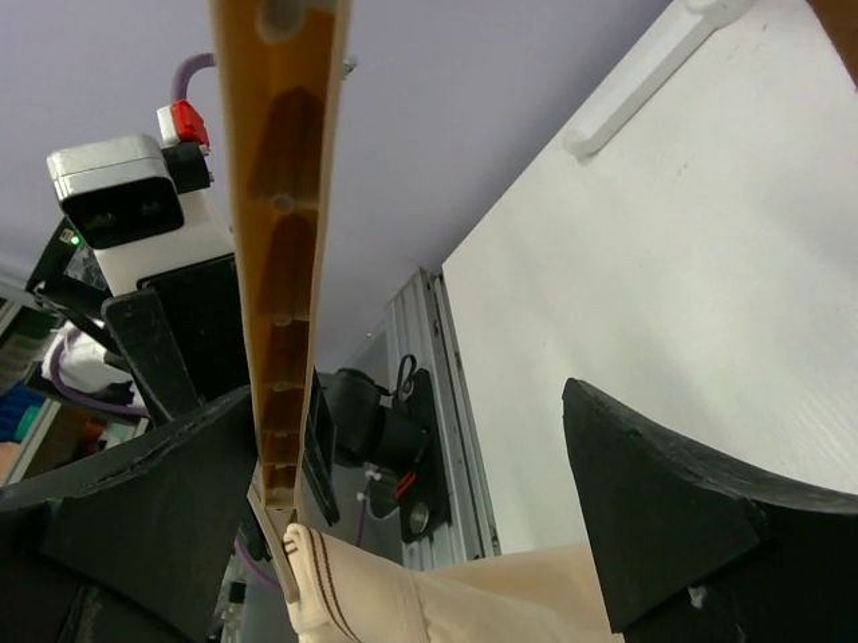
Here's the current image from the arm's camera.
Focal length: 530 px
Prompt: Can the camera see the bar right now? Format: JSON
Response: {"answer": true}

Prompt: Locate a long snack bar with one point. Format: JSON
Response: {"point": null}

